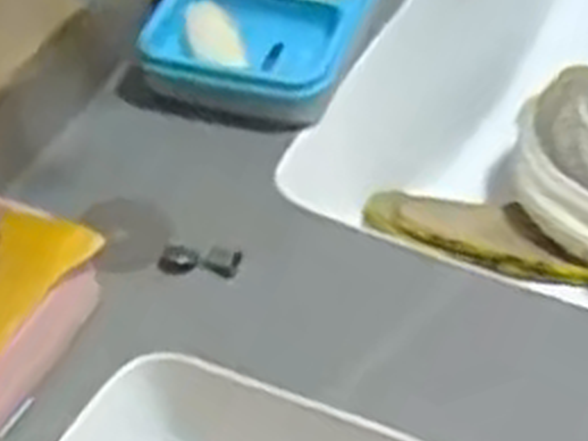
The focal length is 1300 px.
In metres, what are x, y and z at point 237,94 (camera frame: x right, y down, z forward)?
(-0.032, -0.070, 0.734)

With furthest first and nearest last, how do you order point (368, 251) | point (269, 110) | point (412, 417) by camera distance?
point (269, 110)
point (368, 251)
point (412, 417)

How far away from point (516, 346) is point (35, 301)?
23.0 centimetres

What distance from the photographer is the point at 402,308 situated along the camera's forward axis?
0.631m

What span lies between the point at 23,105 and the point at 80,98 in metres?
0.032

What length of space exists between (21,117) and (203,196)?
0.370 ft

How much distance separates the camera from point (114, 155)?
0.729 m

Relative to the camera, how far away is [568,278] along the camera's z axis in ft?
2.453

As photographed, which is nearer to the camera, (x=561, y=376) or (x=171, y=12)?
(x=561, y=376)

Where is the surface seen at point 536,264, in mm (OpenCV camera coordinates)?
(141, 26, 753)

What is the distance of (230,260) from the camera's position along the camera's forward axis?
0.666m

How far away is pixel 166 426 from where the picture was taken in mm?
629

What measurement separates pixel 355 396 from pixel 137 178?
0.633ft

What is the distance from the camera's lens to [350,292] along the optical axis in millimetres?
641

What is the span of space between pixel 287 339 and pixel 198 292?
0.057 meters

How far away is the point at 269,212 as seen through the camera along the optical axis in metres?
0.690

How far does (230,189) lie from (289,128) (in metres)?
0.059

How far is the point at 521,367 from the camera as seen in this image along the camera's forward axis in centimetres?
59.7

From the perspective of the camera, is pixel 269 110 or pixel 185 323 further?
pixel 269 110

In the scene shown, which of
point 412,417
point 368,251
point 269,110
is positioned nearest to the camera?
point 412,417

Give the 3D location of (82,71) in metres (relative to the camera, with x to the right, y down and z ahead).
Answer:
(-0.118, -0.083, 0.734)

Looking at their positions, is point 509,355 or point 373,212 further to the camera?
point 373,212

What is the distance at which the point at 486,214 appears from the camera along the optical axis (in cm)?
79.7
